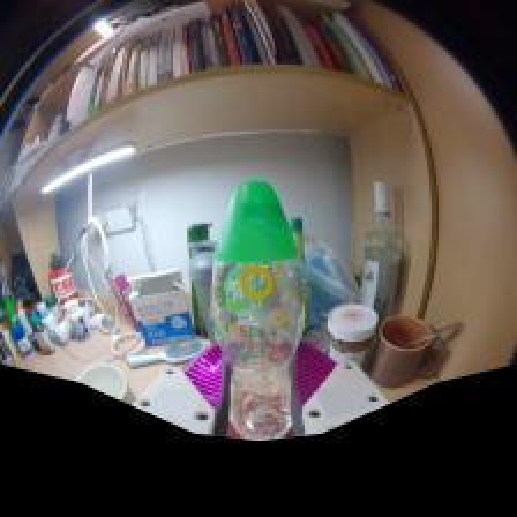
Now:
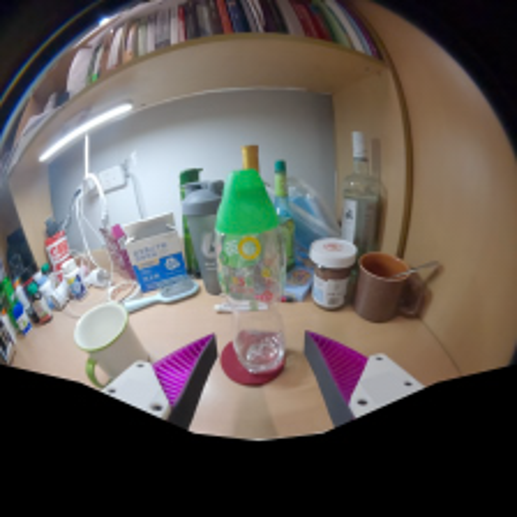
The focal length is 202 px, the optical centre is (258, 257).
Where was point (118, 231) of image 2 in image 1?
[123, 282]
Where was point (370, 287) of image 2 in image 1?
[389, 357]
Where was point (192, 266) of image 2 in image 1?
[200, 325]
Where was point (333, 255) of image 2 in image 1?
[352, 327]
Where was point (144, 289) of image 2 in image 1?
[148, 344]
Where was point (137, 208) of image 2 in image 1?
[146, 258]
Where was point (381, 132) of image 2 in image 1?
[404, 179]
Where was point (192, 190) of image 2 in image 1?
[200, 251]
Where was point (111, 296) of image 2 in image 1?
[115, 346]
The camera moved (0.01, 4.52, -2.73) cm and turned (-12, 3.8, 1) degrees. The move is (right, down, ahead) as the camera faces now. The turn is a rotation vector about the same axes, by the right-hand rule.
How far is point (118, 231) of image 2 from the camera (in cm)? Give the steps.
In image 1: (123, 282)
Lens distortion: too large to triangulate
Estimated depth: about 39.9 cm
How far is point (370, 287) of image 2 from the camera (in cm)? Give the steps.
In image 1: (389, 357)
Lens distortion: too large to triangulate
Estimated depth: about 27.7 cm
